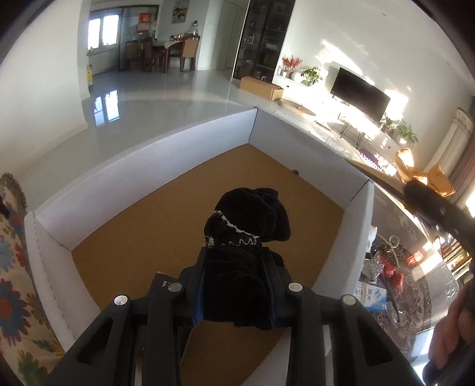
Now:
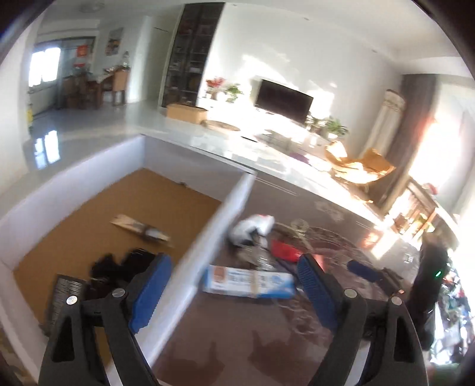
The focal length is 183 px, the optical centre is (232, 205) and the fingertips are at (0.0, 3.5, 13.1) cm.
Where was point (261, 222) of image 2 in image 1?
[372, 234]
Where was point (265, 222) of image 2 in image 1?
[373, 233]
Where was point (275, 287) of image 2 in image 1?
[375, 301]
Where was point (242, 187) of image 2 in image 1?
[370, 199]
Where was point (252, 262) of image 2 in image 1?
[366, 275]
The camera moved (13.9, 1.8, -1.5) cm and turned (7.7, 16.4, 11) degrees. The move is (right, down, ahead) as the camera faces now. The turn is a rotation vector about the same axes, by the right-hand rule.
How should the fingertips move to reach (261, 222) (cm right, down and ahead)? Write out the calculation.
Same point in image 1: (372, 234)
Lens distortion: too large to triangulate
Estimated depth ≈ 34.9 cm
Right of the camera = (x − centre x) × depth ÷ focal length = (261 − 232) × 34.9 ÷ 183 = 5.5 cm
Down from the camera = (y − centre y) × depth ÷ focal length = (222 − 205) × 34.9 ÷ 183 = 3.2 cm
From the fingertips = (right, down, depth) − fingertips = (5.5, 3.2, 34.9) − (0.0, 3.5, 13.1) = (5.5, -0.3, 21.8) cm
Is that point where the fingertips would close? no
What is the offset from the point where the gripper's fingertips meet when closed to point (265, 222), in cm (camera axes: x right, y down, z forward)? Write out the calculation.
Same point in image 1: (373, 233)
Lens distortion: too large to triangulate
Estimated depth ≈ 35.8 cm
Right of the camera ≈ 6.6 cm
Down from the camera ≈ 3.2 cm
From the fingertips = (right, down, depth) − fingertips = (6.6, 3.2, 35.8) − (0.0, 3.5, 13.1) = (6.6, -0.3, 22.7) cm
Is that point where the fingertips would close? no
